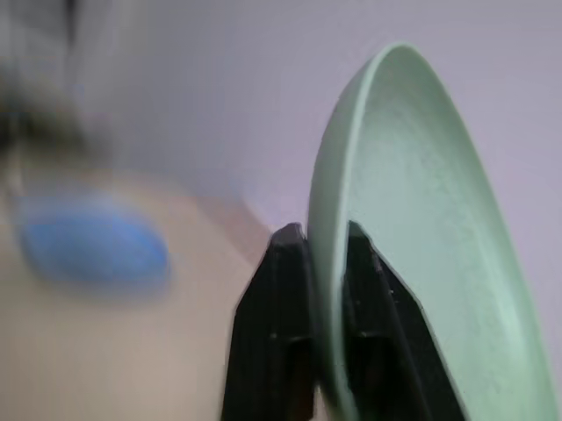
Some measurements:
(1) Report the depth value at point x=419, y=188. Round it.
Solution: ~0.16 meters
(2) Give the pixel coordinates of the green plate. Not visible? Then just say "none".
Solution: x=422, y=218
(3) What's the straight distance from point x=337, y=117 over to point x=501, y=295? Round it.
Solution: ~0.19 meters
